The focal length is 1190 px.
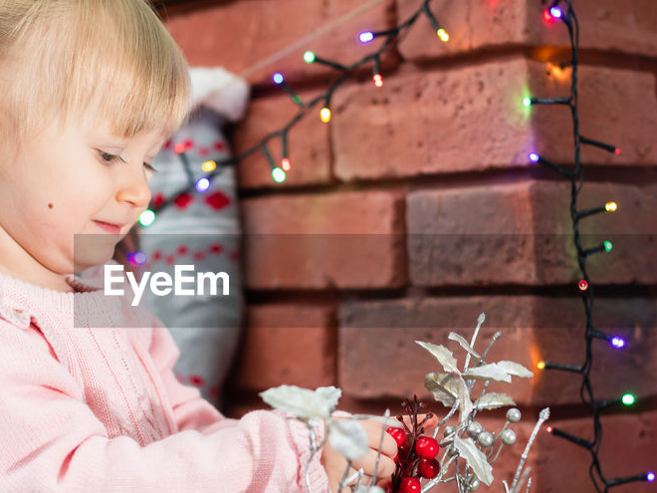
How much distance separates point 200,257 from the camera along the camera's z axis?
3.71 feet

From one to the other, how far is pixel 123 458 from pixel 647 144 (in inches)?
22.2

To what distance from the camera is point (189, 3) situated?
1.25 meters

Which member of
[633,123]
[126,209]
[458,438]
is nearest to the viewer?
[458,438]

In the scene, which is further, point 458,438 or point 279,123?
point 279,123

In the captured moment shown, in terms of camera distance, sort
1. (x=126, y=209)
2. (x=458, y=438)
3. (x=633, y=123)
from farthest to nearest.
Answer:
1. (x=633, y=123)
2. (x=126, y=209)
3. (x=458, y=438)

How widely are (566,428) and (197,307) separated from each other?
360mm

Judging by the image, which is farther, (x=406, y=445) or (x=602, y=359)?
(x=602, y=359)

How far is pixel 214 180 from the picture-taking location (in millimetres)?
1144

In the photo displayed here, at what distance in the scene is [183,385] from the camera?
3.39 ft

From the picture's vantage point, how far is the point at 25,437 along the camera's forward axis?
0.75 metres

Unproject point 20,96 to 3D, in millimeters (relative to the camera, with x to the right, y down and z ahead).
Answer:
(-224, -109, 860)

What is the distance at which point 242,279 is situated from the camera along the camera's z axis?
1.17 meters

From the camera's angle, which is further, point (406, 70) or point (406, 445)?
point (406, 70)

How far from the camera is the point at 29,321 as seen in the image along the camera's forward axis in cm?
84

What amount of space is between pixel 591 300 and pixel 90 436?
1.45ft

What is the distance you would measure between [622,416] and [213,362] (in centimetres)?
37

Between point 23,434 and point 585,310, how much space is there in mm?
483

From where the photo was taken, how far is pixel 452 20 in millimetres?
1001

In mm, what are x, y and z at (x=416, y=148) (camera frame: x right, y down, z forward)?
(75, -83, 1028)

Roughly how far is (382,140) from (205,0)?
0.29m

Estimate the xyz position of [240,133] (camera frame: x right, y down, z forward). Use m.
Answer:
(-0.09, -0.11, 1.19)

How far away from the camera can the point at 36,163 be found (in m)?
0.86
